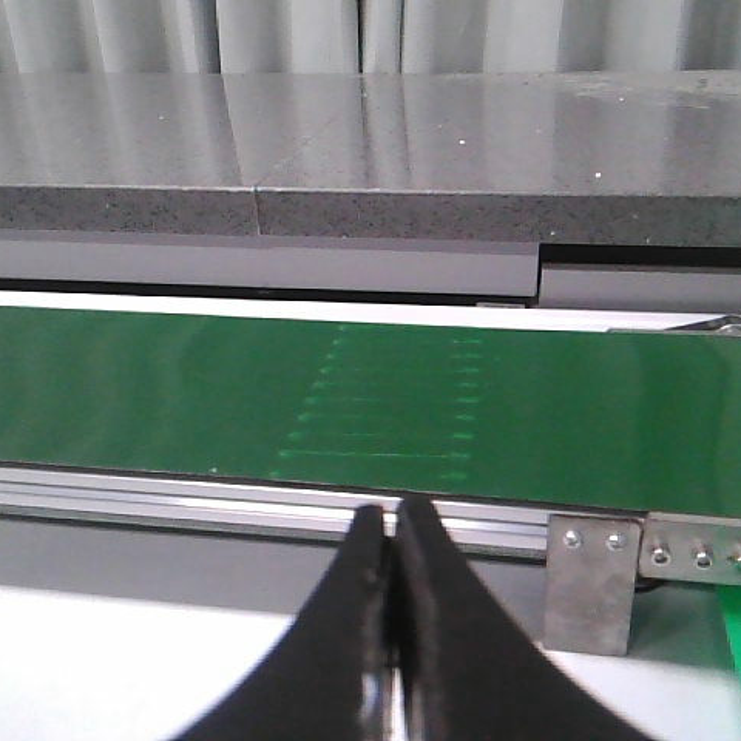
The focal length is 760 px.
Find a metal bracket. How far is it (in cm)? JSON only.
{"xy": [593, 551], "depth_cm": 29.2}
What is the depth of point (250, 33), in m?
1.153
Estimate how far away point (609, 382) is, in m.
0.372
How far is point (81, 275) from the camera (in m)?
0.660
